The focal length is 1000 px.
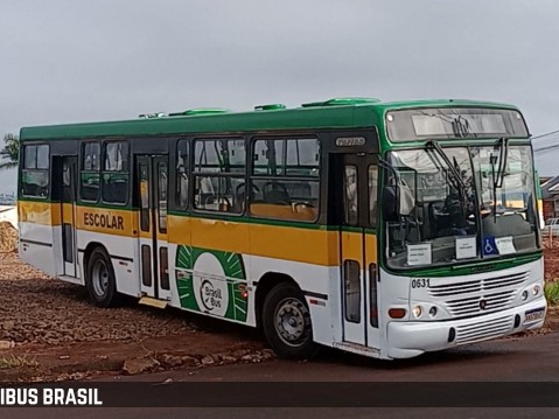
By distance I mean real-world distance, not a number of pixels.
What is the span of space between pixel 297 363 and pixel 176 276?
313 centimetres

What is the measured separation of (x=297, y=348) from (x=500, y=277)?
8.57 feet

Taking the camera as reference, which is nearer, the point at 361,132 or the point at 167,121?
the point at 361,132

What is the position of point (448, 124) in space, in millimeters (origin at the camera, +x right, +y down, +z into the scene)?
(1922, -968, 11324)

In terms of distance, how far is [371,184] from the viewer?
11.1 metres

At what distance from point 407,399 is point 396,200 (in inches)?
90.4

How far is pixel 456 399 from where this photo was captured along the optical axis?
9.34 metres

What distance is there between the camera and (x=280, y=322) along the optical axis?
12.5 metres

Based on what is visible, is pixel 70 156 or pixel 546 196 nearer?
pixel 70 156

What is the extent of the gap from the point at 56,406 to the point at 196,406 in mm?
1444

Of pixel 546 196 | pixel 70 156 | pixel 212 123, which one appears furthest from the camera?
pixel 546 196

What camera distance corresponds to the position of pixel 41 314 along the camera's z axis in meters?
16.1

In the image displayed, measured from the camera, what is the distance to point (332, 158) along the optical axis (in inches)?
455

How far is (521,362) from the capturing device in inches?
455

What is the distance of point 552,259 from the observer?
26.2 metres

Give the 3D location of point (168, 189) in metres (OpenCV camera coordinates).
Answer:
(-1.63, -0.29, 14.73)

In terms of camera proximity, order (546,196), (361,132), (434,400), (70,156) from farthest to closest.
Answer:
1. (546,196)
2. (70,156)
3. (361,132)
4. (434,400)

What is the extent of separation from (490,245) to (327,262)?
6.14 feet

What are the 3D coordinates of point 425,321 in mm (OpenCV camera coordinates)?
(1585, 1218, 10839)

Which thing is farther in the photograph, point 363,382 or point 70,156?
point 70,156

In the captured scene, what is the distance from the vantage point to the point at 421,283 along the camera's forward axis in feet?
35.5

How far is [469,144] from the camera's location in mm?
11335

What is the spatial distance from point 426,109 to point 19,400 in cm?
539
